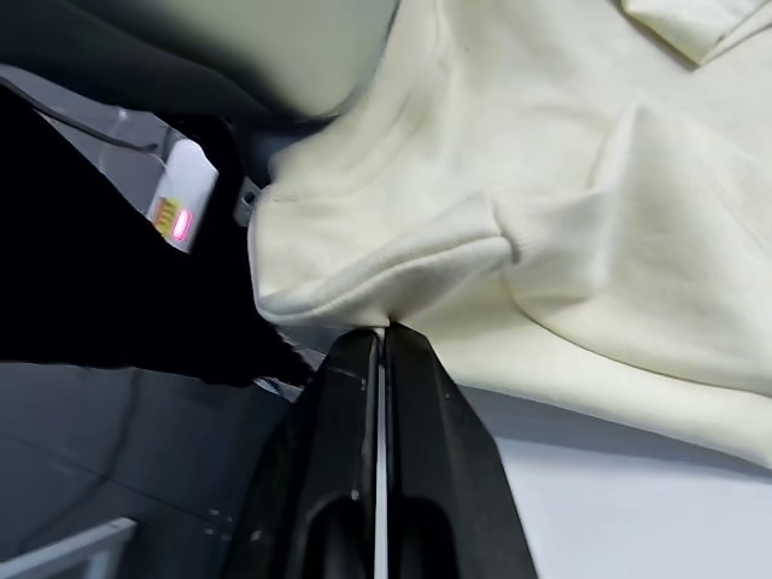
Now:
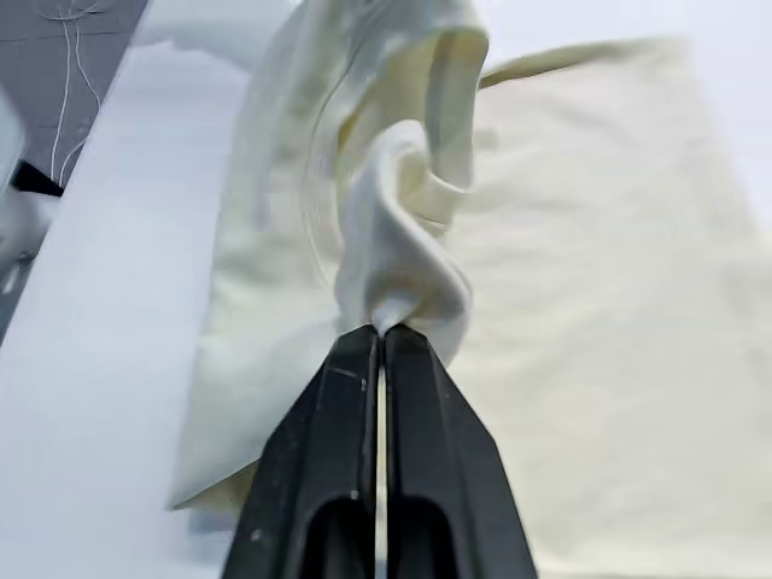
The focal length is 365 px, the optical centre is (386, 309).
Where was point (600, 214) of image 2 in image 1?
out of view
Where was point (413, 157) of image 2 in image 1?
moved
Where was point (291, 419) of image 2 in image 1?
on the gripper
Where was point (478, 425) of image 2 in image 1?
on the gripper
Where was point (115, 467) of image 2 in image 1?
[629, 393]
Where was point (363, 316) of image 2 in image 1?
moved
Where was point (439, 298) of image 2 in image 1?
moved
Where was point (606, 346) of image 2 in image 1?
out of view
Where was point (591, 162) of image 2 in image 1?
out of view
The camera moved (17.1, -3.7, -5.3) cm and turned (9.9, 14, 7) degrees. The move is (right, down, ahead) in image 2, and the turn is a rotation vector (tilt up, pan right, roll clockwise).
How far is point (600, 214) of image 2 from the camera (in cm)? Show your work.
In image 1: out of view, so can't triangulate
Estimated depth ≈ 20.1 cm
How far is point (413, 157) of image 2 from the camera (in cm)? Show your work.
In image 1: it moved, so can't triangulate
Estimated depth ≈ 10.7 cm
